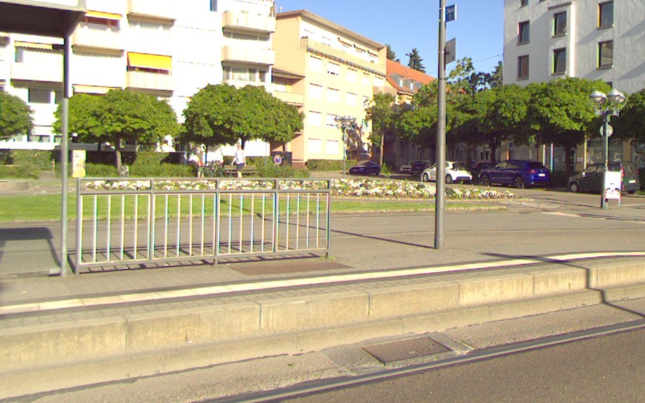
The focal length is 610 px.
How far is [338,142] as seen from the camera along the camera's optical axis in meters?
69.9

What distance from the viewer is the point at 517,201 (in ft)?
63.9

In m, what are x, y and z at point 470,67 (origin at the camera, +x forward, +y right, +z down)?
(61.03, 15.22, -13.13)

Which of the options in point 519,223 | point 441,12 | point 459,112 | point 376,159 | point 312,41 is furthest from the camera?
point 376,159

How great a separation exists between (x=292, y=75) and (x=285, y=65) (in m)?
1.34

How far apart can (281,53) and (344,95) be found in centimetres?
1070

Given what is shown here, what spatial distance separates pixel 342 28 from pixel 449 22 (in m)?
65.5

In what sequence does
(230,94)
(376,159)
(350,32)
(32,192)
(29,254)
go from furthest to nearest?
(350,32), (376,159), (230,94), (32,192), (29,254)

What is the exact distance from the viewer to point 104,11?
46.6 m

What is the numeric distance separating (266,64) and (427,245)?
47.5 meters

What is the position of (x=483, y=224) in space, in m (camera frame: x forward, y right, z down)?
(11.89, 3.15, 0.43)

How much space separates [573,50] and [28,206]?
44576mm

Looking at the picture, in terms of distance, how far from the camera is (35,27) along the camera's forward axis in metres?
5.80

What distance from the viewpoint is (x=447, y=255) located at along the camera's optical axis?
7241mm

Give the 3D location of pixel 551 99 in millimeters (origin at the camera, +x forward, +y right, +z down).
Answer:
(34609, 13328, -5728)

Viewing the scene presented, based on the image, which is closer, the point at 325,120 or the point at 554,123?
the point at 554,123

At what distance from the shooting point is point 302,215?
13.7 metres

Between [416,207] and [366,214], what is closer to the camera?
[366,214]

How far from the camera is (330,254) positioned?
7347 mm

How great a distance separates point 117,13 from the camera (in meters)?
47.1

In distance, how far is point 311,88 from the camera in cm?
6376

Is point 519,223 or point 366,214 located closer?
point 519,223

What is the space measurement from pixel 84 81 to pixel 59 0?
45.3m
